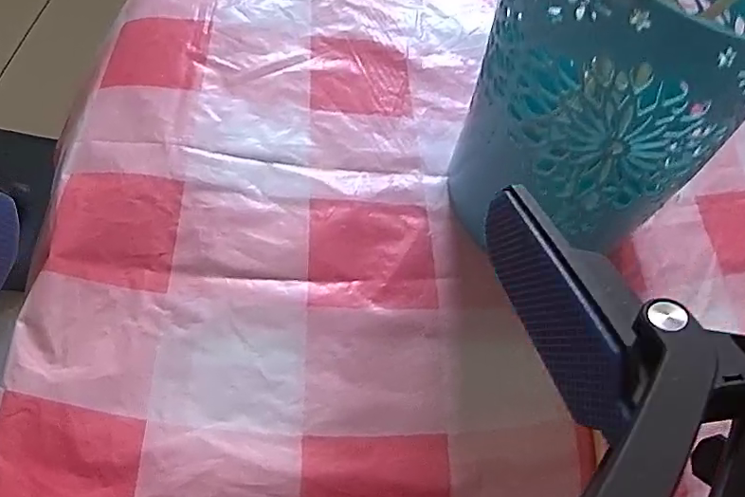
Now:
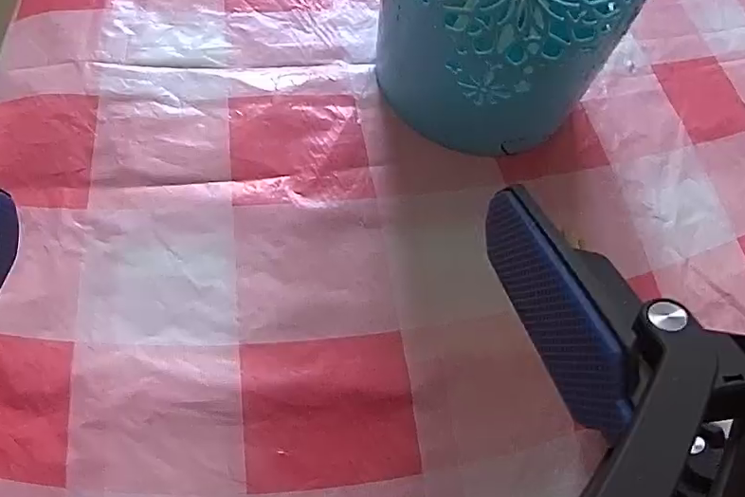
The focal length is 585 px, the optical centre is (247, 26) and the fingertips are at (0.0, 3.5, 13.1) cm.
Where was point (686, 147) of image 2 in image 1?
[716, 278]
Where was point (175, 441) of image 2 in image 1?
out of view
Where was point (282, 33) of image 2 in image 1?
[363, 137]
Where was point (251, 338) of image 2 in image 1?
[313, 430]
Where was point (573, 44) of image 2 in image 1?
[642, 195]
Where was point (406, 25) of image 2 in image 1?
[489, 153]
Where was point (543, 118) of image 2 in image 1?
[599, 249]
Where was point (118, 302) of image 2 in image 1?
[191, 386]
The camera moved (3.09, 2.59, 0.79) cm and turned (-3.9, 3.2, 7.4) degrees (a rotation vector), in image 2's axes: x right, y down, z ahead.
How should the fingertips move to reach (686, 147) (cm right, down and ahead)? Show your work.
In image 1: (716, 278)
Lens distortion: too large to triangulate
Depth: about 22.4 cm
Right of the camera: about 21.6 cm
Down from the camera: about 6.0 cm
Offset = (right, down, depth) - fingertips = (21.6, 6.0, 22.4) - (0.0, 3.5, 13.1) = (21.6, 2.5, 9.3) cm
Between the fingers? no
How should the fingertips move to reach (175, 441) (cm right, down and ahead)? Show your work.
In image 1: out of view, so can't triangulate
Depth: about 15.2 cm
Right of the camera: about -2.3 cm
Down from the camera: about 13.3 cm
Offset = (right, down, depth) - fingertips = (-2.3, 13.3, 15.2) - (0.0, 3.5, 13.1) = (-2.3, 9.8, 2.1) cm
Between the fingers? no
